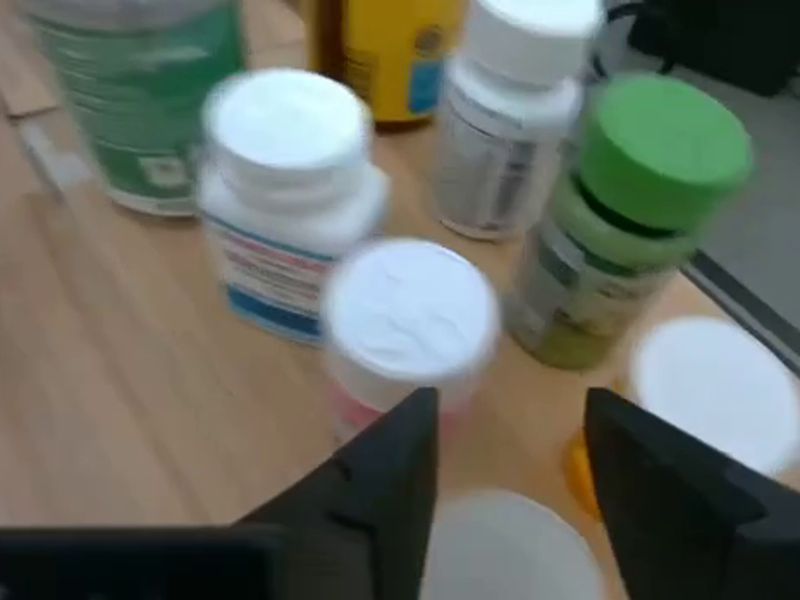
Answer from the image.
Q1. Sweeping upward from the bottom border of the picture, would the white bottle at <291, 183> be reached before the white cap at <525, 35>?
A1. yes

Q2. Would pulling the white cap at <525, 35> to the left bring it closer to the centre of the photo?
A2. yes

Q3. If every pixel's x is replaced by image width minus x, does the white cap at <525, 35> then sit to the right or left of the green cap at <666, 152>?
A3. right

